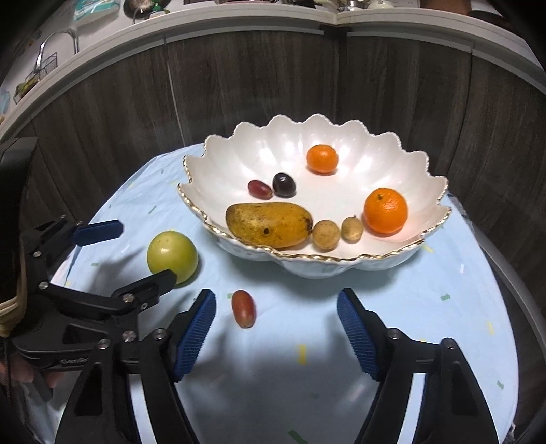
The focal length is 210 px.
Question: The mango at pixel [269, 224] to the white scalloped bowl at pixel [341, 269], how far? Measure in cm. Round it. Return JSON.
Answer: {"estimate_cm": 7}

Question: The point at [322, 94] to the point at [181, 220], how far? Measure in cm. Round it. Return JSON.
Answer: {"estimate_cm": 52}

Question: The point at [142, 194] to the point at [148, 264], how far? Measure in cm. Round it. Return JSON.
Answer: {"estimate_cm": 18}

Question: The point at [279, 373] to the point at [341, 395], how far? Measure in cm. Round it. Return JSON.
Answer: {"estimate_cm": 5}

